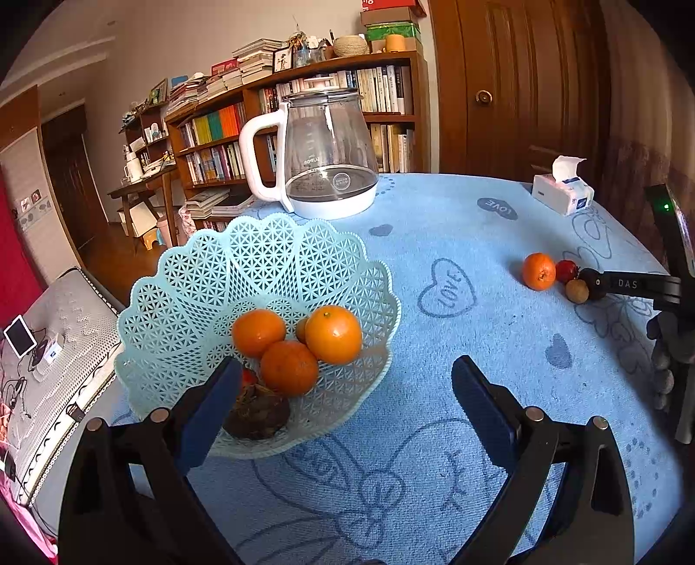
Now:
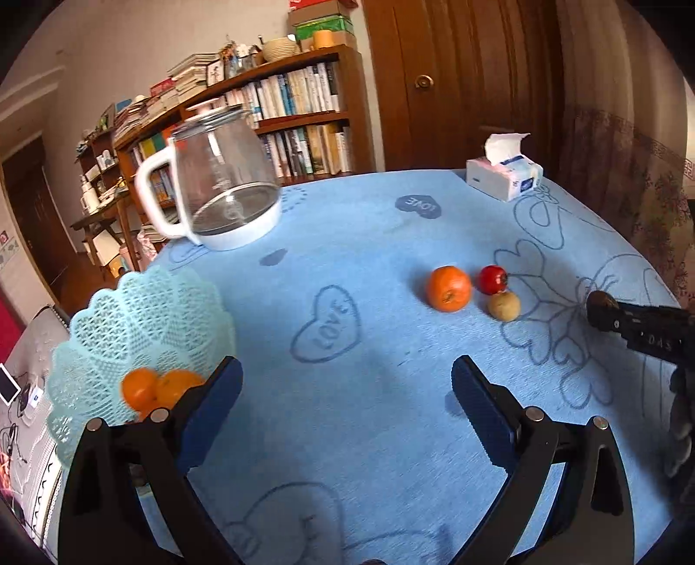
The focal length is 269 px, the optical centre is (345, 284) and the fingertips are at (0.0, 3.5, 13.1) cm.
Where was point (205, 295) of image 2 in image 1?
[340, 246]
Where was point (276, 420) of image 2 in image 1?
[414, 363]
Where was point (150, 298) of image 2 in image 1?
[264, 246]
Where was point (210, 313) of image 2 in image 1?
[344, 264]
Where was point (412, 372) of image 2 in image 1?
[519, 331]
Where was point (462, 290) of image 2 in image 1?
[551, 273]
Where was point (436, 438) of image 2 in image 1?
[544, 381]
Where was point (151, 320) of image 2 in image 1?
[260, 268]
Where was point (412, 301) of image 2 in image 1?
[509, 279]
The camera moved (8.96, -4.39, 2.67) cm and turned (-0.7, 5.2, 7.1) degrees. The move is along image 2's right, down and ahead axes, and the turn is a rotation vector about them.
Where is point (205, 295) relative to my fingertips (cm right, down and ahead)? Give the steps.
In image 1: (340, 246)
Lens distortion: too large to triangulate
Depth by eye ≈ 20.2 cm
Right of the camera ≈ -11.6 cm
Down from the camera ≈ 0.9 cm
From the fingertips = (right, down, depth) - fingertips = (-11.6, 0.9, 20.2) - (0.0, 3.5, 13.1) = (-11.6, -2.6, 7.1) cm
Is that point where the fingertips would close? no
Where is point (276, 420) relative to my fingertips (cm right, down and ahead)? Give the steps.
In image 1: (414, 363)
Lens distortion: too large to triangulate
Depth by eye ≈ 16.6 cm
Right of the camera ≈ -4.8 cm
Down from the camera ≈ 9.5 cm
From the fingertips = (right, down, depth) - fingertips = (-4.8, 9.5, 16.6) - (0.0, 3.5, 13.1) = (-4.8, 6.0, 3.5) cm
Is that point where the fingertips would close? no
